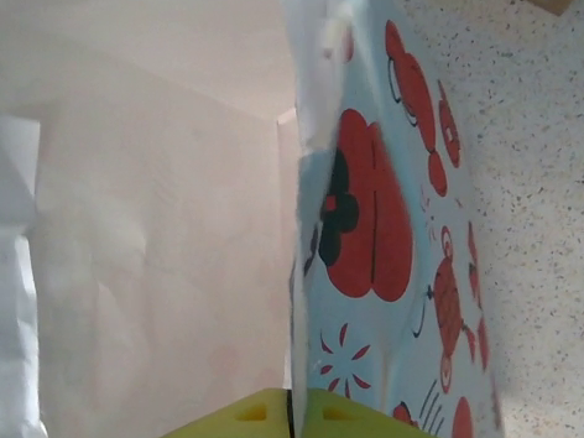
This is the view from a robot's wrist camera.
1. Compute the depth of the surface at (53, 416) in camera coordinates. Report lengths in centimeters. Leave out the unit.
31.4
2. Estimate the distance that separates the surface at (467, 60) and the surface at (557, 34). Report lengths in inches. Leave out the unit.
2.5
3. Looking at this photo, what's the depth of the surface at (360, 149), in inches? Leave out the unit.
4.8
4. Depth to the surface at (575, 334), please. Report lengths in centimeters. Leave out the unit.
31.9
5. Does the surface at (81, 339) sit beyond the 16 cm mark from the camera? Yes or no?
yes
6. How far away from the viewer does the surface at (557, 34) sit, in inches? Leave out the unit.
13.4
